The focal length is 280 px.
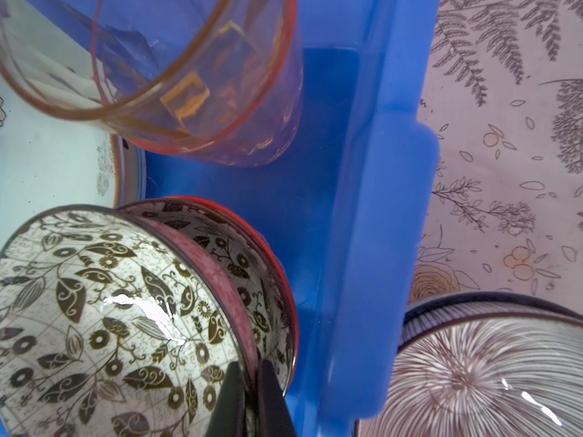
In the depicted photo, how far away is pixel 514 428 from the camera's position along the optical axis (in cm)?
16.1

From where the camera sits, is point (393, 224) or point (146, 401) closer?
point (393, 224)

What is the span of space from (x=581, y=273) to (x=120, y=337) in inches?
9.89

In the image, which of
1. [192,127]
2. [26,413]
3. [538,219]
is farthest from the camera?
[538,219]

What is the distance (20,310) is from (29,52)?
0.10 metres

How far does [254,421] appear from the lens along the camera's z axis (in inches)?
3.04

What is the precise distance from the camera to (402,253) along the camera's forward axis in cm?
9.1

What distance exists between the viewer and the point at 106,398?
126 mm

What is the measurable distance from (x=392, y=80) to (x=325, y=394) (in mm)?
96

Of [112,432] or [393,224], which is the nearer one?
[393,224]

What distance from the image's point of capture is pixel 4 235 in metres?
0.19

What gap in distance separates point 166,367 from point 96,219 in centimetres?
8.6

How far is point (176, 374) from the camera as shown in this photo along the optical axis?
136 millimetres

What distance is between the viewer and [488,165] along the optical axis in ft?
0.59

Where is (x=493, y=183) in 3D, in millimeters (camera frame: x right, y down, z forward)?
(114, -19, 180)

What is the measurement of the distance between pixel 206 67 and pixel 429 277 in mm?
175

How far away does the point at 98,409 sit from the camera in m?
0.12

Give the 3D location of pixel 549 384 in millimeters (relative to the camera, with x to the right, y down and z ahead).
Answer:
(124, 76, 156)

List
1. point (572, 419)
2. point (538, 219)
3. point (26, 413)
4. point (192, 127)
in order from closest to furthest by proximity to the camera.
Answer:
point (192, 127) → point (26, 413) → point (572, 419) → point (538, 219)

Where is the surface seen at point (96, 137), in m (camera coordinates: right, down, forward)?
(-0.128, -0.050, 0.167)

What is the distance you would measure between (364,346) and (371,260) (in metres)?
0.03

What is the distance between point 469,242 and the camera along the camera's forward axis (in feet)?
0.60

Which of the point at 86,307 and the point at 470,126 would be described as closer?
the point at 86,307
